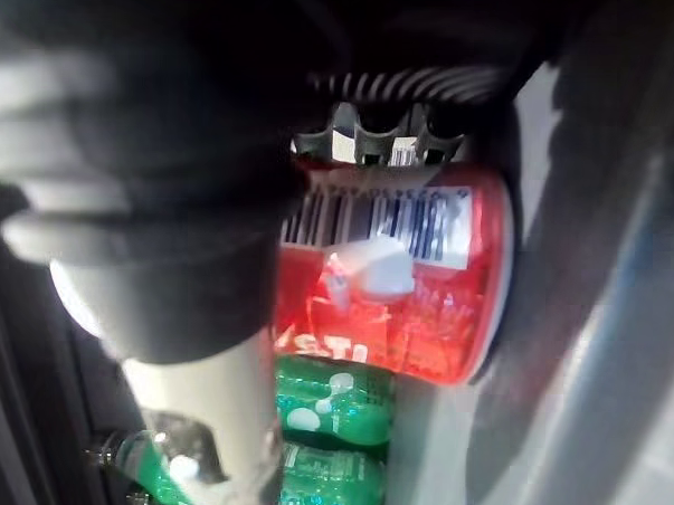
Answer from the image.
The point at (493, 142) is at a depth of 0.101m.
The point at (497, 318) lies at a distance from the point at (258, 423) of about 0.062m.
The distance from the camera to the point at (432, 18) is 0.062m.
As far as I can tell, the point at (140, 159) is 0.044m from the camera.
